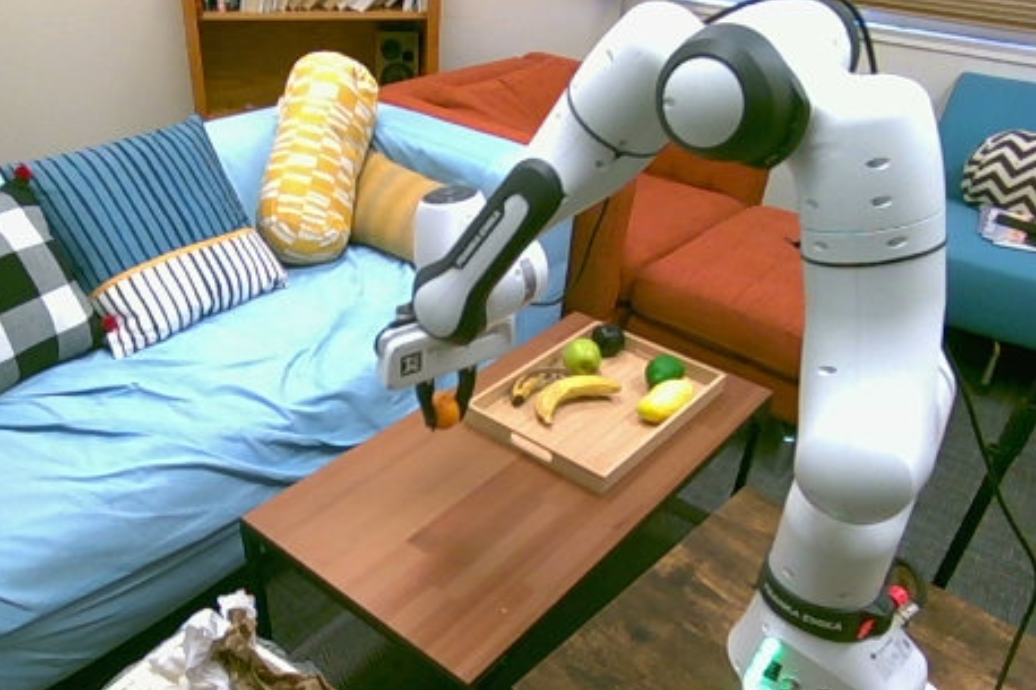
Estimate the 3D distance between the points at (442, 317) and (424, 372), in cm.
20.0
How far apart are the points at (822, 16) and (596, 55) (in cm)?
19.3
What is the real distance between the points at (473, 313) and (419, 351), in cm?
20.1
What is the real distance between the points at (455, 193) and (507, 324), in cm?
21.2
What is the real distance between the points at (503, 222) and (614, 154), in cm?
12.7
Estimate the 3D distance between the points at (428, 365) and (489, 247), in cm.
28.0
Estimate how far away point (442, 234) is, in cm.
106.5
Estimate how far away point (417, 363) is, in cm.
117.5
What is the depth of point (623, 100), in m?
0.820
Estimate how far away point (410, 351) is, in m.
1.159
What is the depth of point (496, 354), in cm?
123.9
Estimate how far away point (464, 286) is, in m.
0.971
